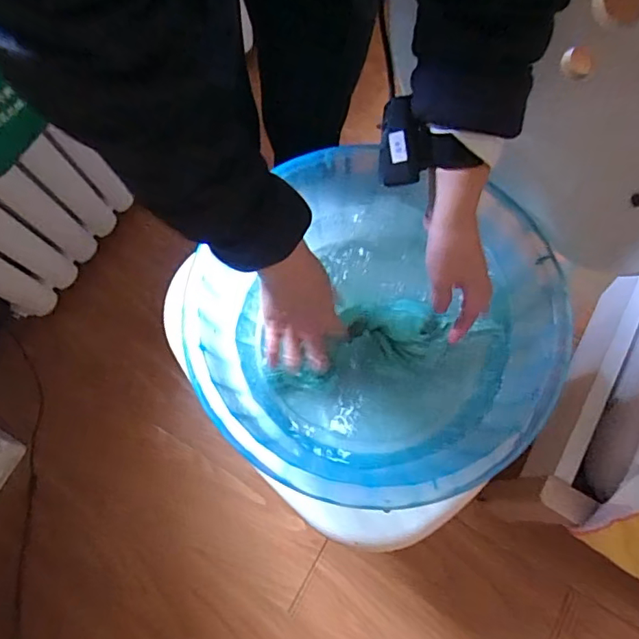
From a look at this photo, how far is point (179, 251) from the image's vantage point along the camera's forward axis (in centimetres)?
112.9

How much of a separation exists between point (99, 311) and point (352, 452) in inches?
30.46

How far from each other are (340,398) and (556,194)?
28.5cm

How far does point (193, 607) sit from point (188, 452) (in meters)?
0.27

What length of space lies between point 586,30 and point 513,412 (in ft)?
1.06

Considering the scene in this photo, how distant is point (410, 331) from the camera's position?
21.27 inches

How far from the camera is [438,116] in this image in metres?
0.41

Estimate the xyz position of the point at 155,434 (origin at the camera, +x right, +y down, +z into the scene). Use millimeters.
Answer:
(-326, 229, 1025)

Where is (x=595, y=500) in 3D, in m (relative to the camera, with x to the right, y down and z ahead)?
(0.343, 0.225, 0.639)

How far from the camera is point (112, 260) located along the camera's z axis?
1.11m

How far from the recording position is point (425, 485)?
16.60 inches

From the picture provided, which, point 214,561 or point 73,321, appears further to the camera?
point 73,321

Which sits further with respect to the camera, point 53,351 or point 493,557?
point 53,351

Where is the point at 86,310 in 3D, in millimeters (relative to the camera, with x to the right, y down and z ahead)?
(-492, -20, 1086)

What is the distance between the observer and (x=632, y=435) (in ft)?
1.96

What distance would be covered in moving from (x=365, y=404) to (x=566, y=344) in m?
0.20

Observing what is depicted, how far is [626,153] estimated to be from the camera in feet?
1.37

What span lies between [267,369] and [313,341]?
0.224 ft

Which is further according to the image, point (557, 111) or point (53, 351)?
point (53, 351)

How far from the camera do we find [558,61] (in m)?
0.43

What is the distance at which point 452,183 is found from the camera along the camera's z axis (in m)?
0.42

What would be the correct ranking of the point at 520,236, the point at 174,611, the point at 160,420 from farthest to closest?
the point at 160,420
the point at 174,611
the point at 520,236

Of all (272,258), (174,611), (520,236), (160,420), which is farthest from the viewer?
(160,420)
